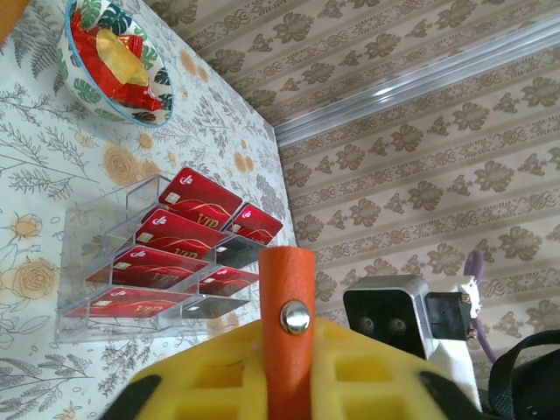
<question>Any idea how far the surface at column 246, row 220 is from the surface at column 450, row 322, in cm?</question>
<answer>I get 21.7 centimetres.</answer>
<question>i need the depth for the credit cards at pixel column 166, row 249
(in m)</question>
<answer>Maybe 0.278 metres.</answer>
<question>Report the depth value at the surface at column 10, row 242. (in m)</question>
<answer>Looks like 0.232 metres.</answer>
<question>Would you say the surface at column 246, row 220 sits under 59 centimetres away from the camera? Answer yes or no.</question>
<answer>Yes</answer>
